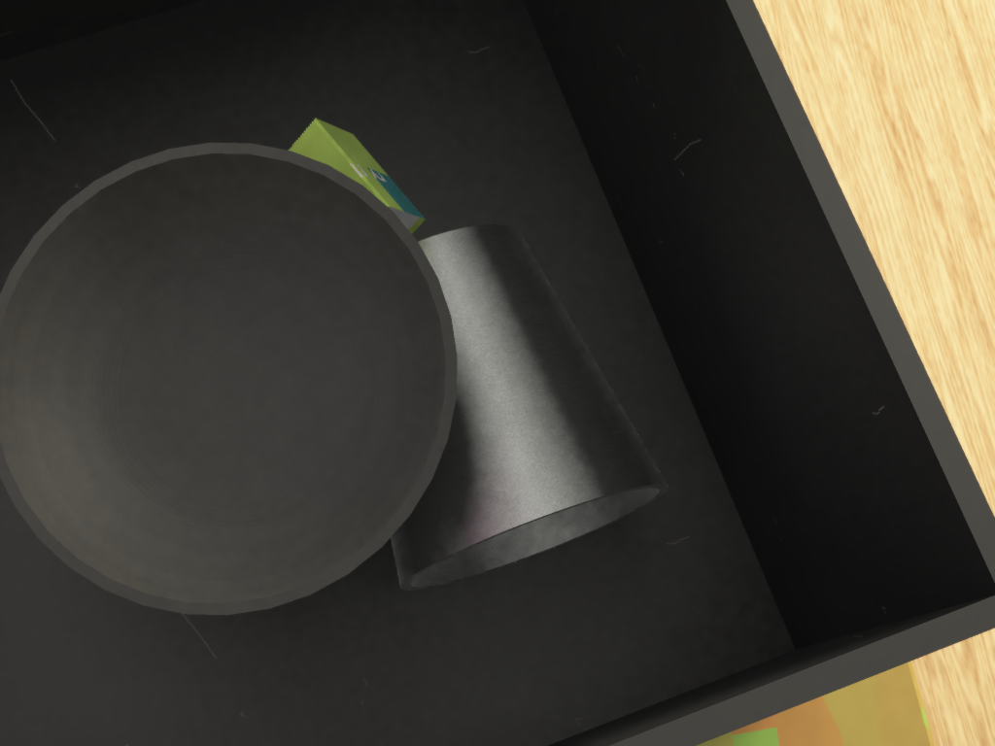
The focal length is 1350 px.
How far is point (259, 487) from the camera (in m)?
0.371
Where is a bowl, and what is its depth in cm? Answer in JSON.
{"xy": [222, 378], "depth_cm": 37.5}
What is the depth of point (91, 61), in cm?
48.3
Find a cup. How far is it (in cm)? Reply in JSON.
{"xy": [517, 423], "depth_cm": 37.0}
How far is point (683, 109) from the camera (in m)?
0.364
